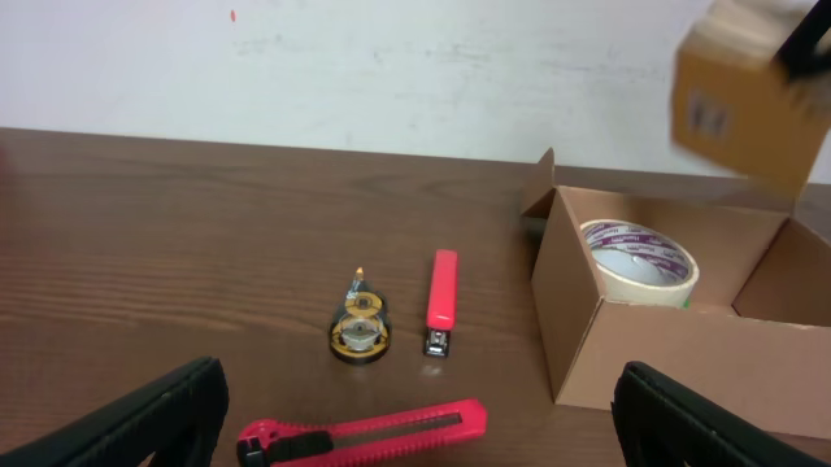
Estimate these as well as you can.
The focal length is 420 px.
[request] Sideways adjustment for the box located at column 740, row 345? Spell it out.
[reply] right by eighteen centimetres
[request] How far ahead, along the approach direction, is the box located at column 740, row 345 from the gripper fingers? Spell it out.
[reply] eleven centimetres
